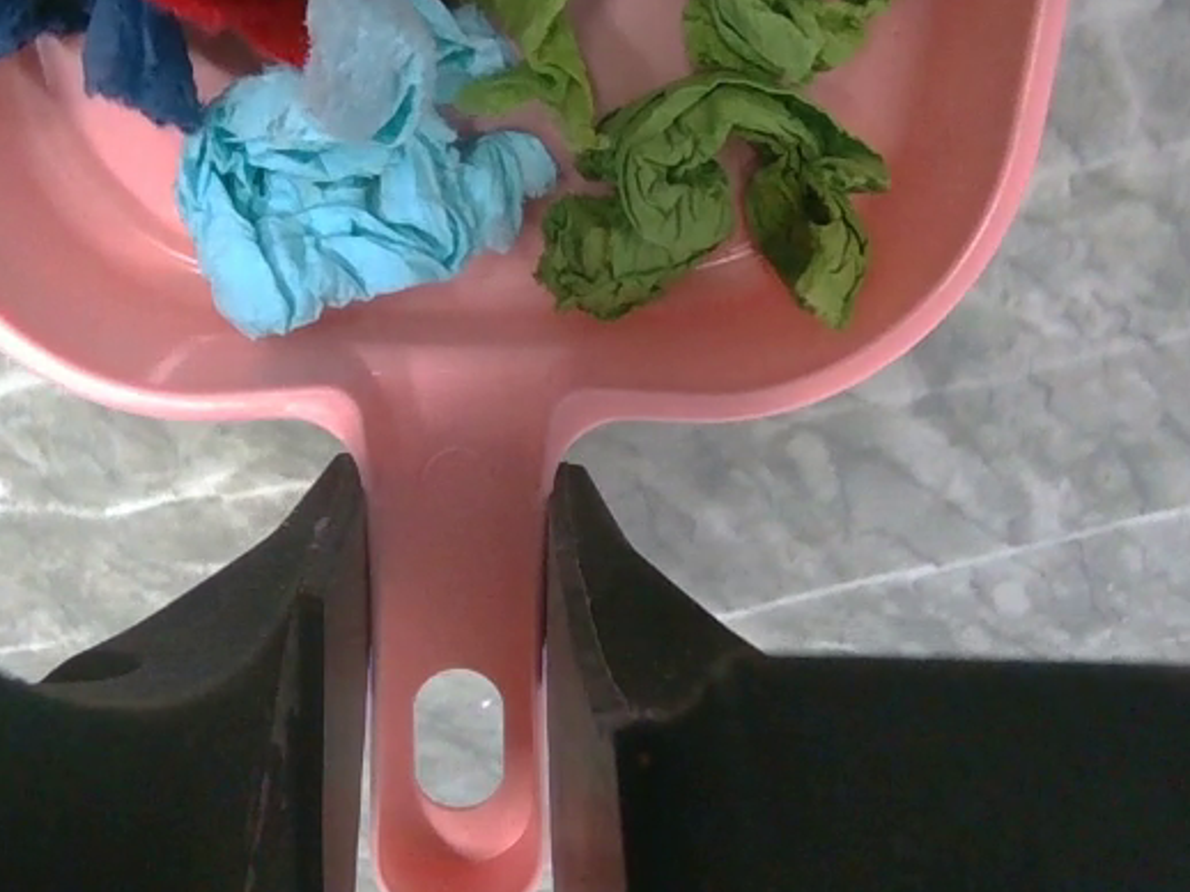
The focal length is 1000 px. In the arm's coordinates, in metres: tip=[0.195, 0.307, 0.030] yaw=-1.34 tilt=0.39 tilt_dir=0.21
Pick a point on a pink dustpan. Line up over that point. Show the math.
Pink dustpan: at (456, 378)
Spot straight below the gripper: (466, 486)
Error right in the image ≈ -0.001 m
Error up in the image ≈ 0.022 m
Image right, in the arm's axes = (cos(yaw), sin(yaw)) = (cos(-1.34), sin(-1.34)) = (0.229, -0.973)
Image up, in the arm's axes = (-sin(yaw), cos(yaw)) = (0.973, 0.229)
Move = error right * image right + error up * image up = -0.001 * (0.229, -0.973) + 0.022 * (0.973, 0.229) = (0.021, 0.006) m
Goal = tip + move = (0.195, 0.307) + (0.021, 0.006) = (0.216, 0.313) m
Length of the move = sqrt(0.021^2 + 0.006^2) = 0.022 m
Lined up before moving (within 0.02 m)? 0.022 >= 0.02, so no
